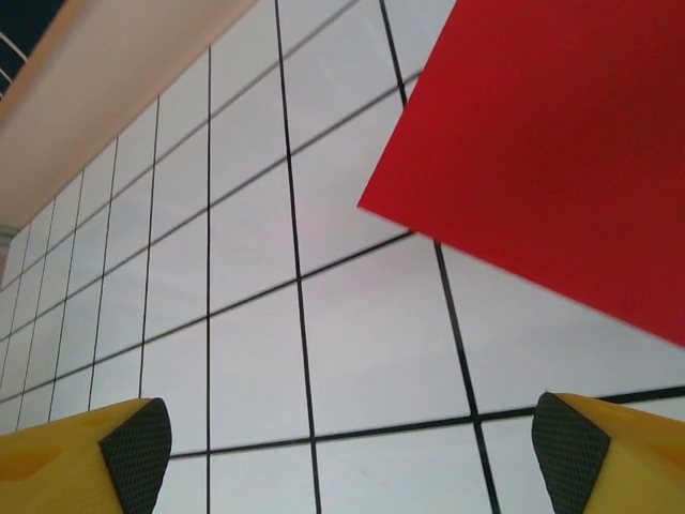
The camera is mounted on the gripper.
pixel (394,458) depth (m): 0.212
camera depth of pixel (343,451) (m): 0.232
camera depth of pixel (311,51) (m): 0.337
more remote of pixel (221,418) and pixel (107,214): pixel (107,214)
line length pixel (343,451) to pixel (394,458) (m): 0.033
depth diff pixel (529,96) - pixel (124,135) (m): -0.329
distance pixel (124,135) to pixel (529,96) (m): 0.507
